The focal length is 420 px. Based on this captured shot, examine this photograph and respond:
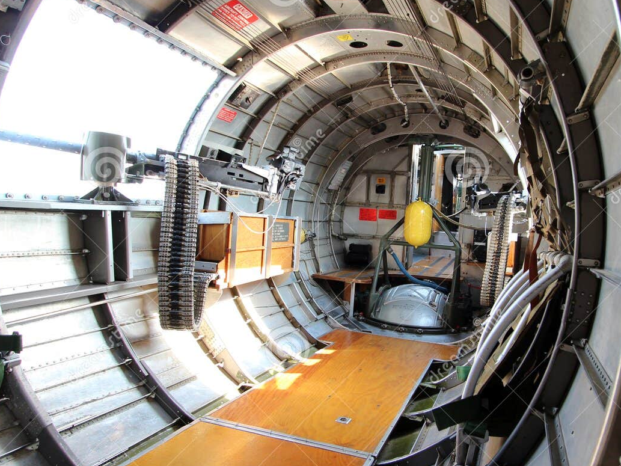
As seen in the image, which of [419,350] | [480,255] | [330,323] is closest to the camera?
[419,350]

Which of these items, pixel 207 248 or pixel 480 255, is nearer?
pixel 207 248

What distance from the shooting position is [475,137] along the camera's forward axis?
10327 millimetres

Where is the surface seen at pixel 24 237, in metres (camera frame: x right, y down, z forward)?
(-3.27, 0.10, 5.54)

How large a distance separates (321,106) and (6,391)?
7.32m

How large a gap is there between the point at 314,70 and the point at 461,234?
22.5 feet

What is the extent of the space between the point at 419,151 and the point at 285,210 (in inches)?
174

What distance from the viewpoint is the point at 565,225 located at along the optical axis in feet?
9.53

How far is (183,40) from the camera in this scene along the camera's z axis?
20.5 feet

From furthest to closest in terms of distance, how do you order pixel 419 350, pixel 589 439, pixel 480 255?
pixel 480 255, pixel 419 350, pixel 589 439

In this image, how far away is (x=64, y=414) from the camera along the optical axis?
485cm

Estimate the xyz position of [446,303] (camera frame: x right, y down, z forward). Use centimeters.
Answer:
(331, 171, 963)

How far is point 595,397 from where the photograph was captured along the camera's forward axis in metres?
1.90

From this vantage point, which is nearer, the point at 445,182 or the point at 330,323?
the point at 330,323

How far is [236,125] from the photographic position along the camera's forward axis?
8255 mm

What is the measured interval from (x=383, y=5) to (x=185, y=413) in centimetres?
584

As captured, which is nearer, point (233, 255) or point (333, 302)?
point (233, 255)

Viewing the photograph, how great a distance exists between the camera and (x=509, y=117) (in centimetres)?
521

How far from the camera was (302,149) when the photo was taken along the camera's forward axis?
394 inches

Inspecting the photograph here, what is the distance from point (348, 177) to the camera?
12606mm

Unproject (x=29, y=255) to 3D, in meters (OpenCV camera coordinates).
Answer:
(-3.24, 0.31, 5.54)

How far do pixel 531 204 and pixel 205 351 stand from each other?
533 cm

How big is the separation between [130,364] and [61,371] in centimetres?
78
